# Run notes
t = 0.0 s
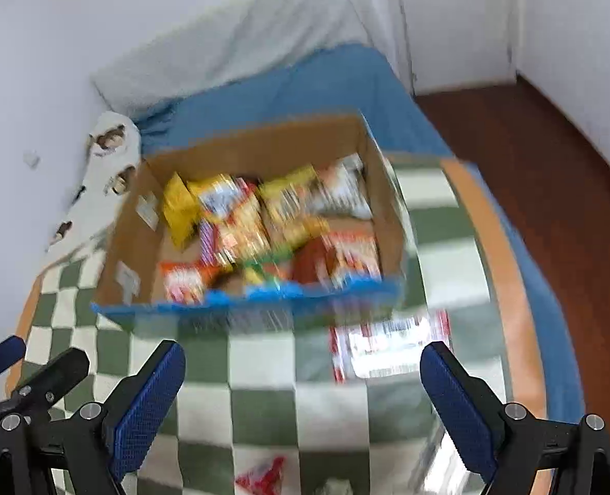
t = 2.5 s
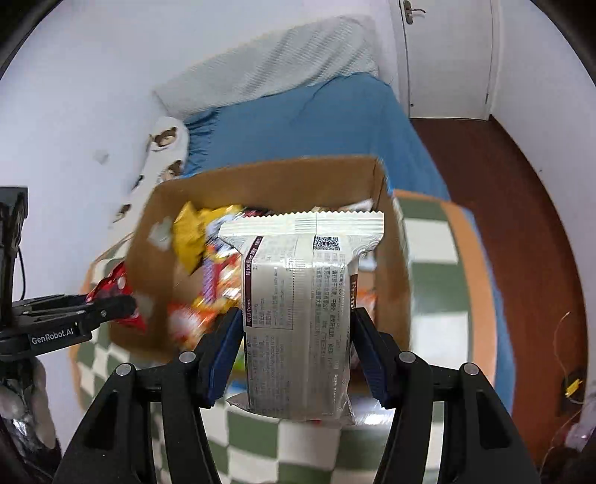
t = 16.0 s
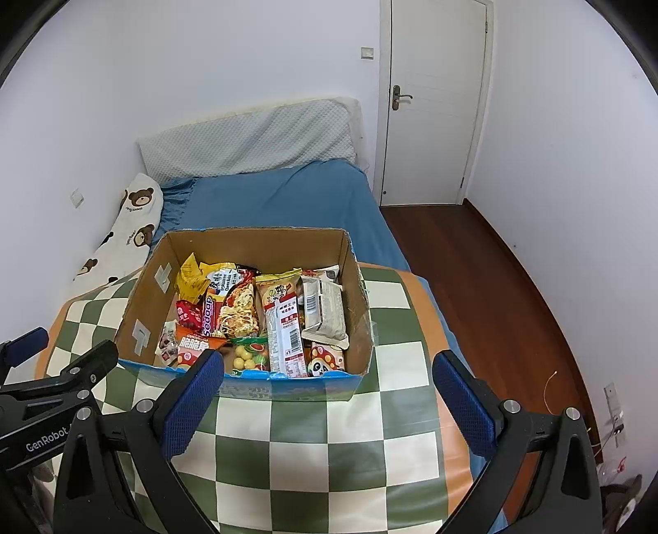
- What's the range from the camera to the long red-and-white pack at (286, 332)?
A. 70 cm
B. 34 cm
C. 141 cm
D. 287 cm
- B
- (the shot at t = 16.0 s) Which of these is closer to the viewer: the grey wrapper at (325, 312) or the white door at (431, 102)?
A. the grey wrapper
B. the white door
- A
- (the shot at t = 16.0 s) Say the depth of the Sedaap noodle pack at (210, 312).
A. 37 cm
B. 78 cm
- A
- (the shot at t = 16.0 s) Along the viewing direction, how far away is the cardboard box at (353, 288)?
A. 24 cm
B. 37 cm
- B
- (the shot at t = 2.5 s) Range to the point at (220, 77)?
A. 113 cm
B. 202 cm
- A
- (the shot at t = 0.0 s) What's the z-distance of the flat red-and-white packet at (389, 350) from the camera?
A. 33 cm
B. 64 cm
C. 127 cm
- A
